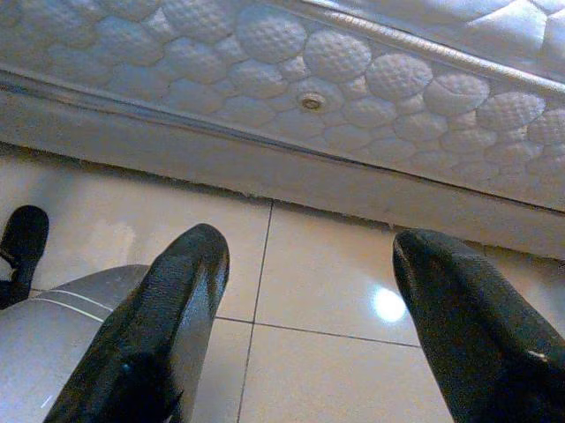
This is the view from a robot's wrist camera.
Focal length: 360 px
depth from camera for the spot at [146, 49]
Measure in mm.
=> Approx. 363 mm
Roughly how far is the spot at [184, 100] from the spot at [139, 117] in the actual scene? Measure in mm.
=> Approx. 92 mm
Looking at this photo, is the spot at [184, 100] farther from the camera than the spot at [224, 277]? (Y/N)
=> Y
am i right that the spot at [272, 264] is further from camera than the spot at [139, 117]
(Y/N)
=> Y
